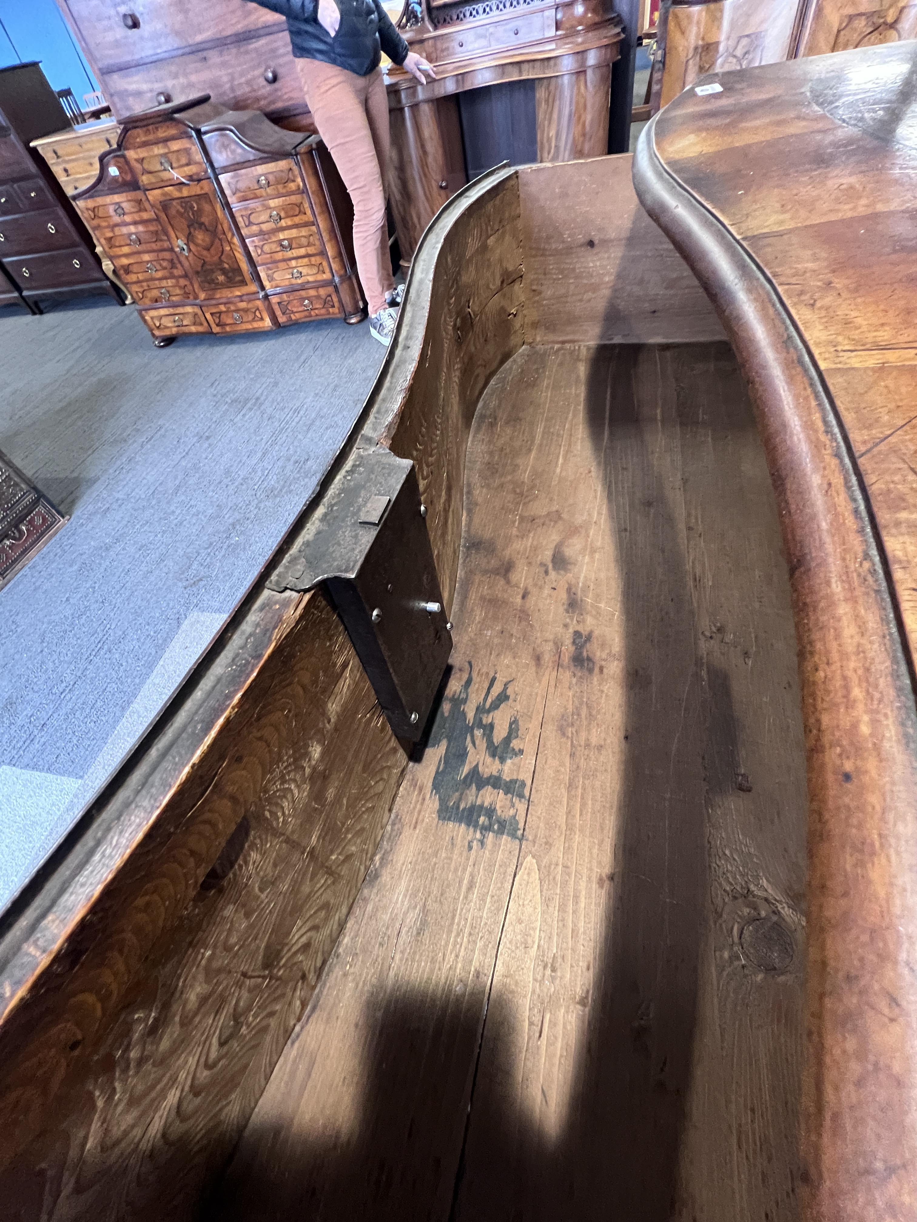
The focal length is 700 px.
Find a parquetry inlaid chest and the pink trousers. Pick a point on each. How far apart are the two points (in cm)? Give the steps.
Parquetry inlaid chest: at (223, 221), depth ≈ 257.7 cm
Pink trousers: at (357, 160), depth ≈ 230.1 cm
Difference in the image plane ≈ 53.8 cm
Depth difference = 257.7 - 230.1 = 27.6 cm
Distance = sqrt(difference in the image plane^2 + depth difference^2) = sqrt(53.8^2 + 27.6^2) = 60.5 cm
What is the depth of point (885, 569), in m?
0.638
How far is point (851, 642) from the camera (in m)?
0.626
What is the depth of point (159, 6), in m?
2.465
